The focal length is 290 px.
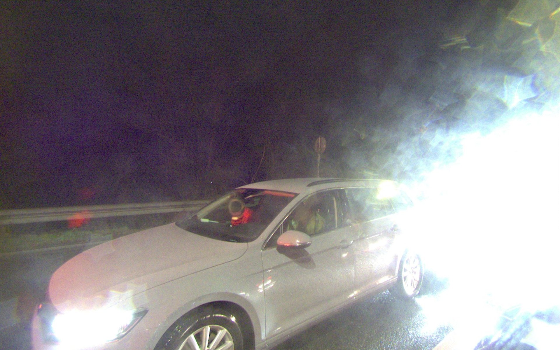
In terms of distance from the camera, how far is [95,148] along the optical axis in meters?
12.1

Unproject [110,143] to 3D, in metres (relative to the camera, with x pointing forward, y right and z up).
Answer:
(13.22, -7.54, 1.22)

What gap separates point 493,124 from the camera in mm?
35328

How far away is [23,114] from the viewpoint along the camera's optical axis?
21618 millimetres

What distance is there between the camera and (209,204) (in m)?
3.60

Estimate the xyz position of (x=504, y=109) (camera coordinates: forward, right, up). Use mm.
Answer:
(35203, 27792, 7291)

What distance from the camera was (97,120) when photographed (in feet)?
45.9

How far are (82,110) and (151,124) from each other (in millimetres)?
3096

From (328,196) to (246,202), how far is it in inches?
40.5

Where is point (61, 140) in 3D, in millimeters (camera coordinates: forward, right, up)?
(74785, -55505, 7840)

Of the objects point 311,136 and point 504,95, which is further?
point 504,95

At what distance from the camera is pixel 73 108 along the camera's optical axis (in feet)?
42.5

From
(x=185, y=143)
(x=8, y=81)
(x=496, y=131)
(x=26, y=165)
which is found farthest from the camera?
(x=496, y=131)

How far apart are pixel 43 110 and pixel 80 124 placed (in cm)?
1118

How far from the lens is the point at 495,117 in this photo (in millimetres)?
35206

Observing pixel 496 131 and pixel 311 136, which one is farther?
pixel 496 131

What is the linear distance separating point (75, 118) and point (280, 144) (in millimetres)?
9949

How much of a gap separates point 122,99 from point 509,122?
40469 millimetres

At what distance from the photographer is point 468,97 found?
45.1 m

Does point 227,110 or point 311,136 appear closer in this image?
point 227,110

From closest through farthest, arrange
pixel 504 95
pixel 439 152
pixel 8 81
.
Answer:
pixel 8 81, pixel 439 152, pixel 504 95

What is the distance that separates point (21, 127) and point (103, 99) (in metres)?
11.3

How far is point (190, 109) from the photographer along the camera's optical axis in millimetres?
16379
